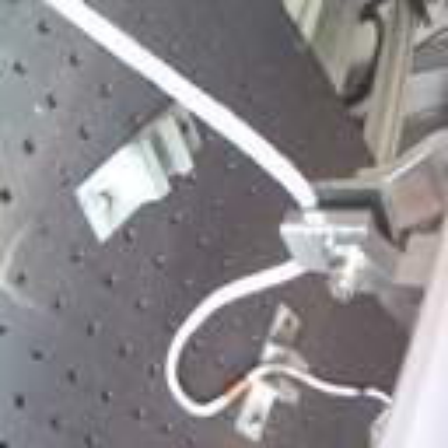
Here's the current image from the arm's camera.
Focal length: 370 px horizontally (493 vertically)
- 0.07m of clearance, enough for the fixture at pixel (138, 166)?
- yes
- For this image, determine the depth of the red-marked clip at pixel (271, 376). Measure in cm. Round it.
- 30cm
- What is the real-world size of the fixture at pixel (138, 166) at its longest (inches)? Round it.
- 3in
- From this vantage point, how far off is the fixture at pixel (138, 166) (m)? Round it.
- 0.22m
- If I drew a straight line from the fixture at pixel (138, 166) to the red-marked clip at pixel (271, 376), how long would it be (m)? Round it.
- 0.17m
